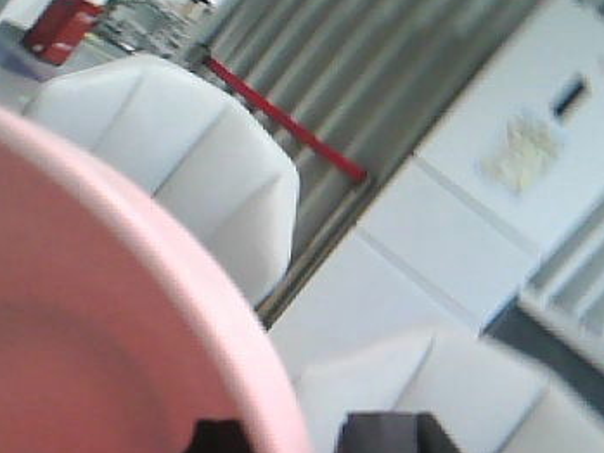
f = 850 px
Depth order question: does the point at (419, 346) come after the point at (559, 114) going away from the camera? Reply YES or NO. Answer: NO
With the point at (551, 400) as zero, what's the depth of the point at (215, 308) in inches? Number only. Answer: -38.3
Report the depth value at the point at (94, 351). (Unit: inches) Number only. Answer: 5.9
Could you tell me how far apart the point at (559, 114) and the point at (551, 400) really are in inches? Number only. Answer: 82.0
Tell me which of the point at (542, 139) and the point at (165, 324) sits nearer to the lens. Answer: point at (165, 324)
